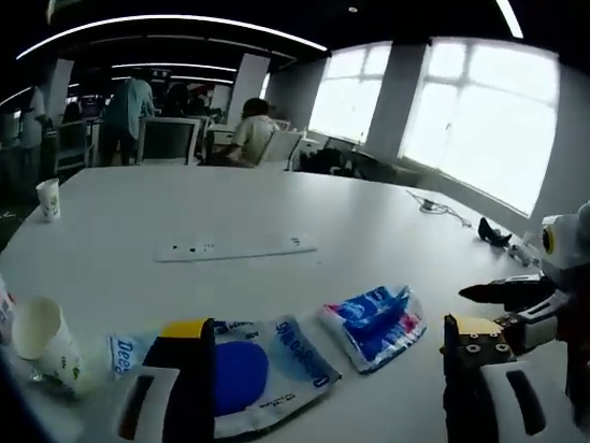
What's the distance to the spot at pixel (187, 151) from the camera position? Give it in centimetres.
The depth is 145.3 centimetres.
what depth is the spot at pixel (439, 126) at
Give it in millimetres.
Maybe 1971 millimetres.
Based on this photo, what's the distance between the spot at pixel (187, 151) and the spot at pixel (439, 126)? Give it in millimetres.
Around 2449 millimetres.
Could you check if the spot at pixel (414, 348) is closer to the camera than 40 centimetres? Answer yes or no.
Yes
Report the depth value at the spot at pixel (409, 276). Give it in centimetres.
39.2 centimetres from the camera.
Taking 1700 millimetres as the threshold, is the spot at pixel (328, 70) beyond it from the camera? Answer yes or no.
Yes
